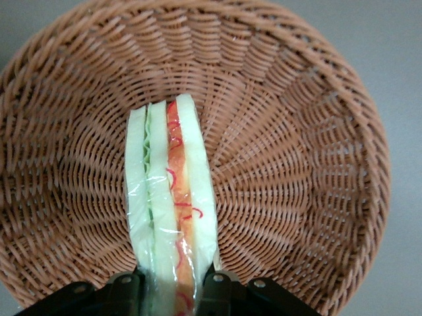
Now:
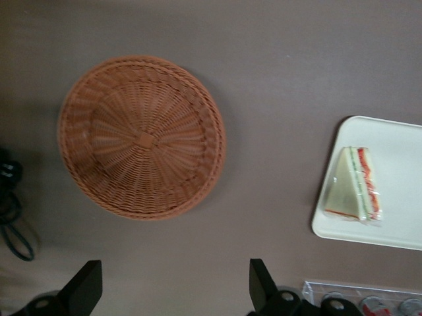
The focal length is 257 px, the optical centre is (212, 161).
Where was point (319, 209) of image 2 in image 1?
out of view
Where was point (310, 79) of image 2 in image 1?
out of view
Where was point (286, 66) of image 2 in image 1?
out of view
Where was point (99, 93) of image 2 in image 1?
[119, 64]
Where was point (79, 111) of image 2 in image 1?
[55, 89]
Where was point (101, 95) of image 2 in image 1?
[121, 68]
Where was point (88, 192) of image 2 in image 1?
[14, 283]
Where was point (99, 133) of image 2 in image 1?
[88, 150]
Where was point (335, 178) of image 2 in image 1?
out of view
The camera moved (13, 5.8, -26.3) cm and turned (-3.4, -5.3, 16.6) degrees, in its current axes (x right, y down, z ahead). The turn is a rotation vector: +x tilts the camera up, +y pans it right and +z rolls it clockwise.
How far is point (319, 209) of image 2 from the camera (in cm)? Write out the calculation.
In image 1: out of view, so can't triangulate
Estimated depth ≈ 53.8 cm
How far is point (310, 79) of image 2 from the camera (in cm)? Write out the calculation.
In image 1: out of view, so can't triangulate
Estimated depth ≈ 47.0 cm
